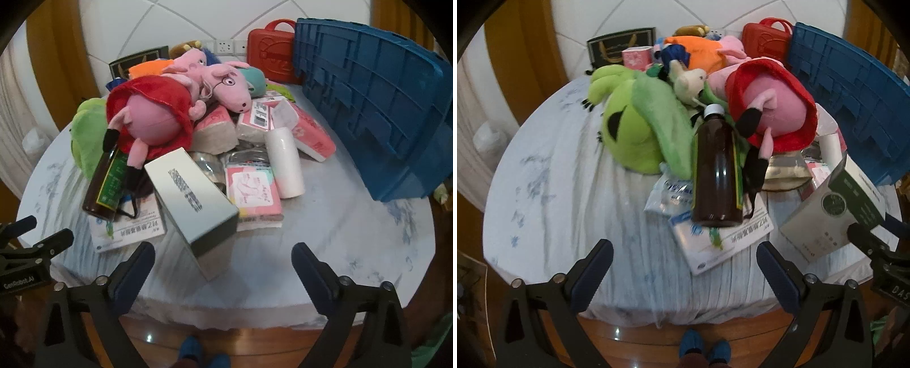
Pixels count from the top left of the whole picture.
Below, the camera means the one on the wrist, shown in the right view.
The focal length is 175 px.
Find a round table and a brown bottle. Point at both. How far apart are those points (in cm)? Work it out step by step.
Round table: pixel (550, 198), depth ≈ 23.8 cm
Brown bottle: pixel (716, 170), depth ≈ 14.6 cm
Offset across the image ≈ 25.8 cm
Depth offset = 23.8 - 14.6 = 9.2 cm
Straight-line distance = √(offset across the image² + depth offset²) = √(25.8² + 9.2²) = 27.4 cm
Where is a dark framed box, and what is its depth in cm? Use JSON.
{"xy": [618, 48], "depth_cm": 40.6}
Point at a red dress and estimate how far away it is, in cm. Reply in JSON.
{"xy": [771, 105], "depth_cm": 13.6}
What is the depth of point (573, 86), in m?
0.515
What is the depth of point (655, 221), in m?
0.223
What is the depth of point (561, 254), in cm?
19.1
